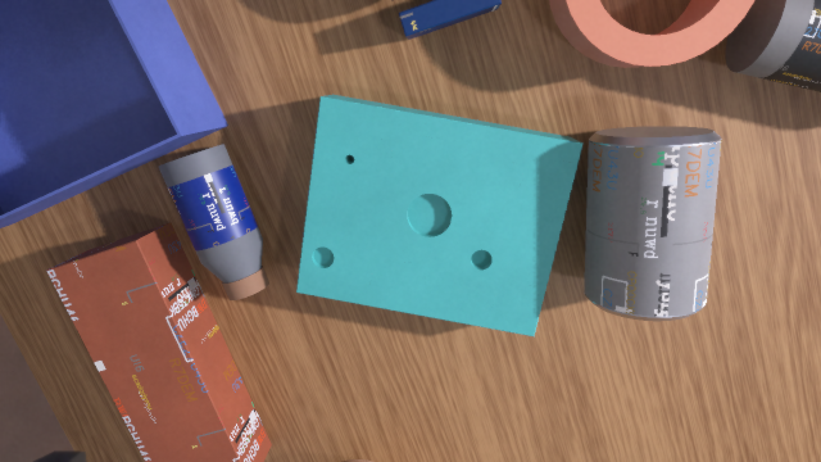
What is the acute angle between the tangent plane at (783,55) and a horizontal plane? 37 degrees
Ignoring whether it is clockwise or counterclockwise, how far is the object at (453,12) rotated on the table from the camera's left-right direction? 18 degrees
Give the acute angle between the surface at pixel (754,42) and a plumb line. 0 degrees
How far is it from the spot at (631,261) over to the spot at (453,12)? 7 inches
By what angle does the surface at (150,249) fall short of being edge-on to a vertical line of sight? 0 degrees
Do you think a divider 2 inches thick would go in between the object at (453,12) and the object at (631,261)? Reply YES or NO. YES
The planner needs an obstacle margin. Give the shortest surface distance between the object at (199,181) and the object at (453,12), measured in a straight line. 6 inches
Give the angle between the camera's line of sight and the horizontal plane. 74 degrees
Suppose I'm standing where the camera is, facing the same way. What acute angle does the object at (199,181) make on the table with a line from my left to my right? 72 degrees
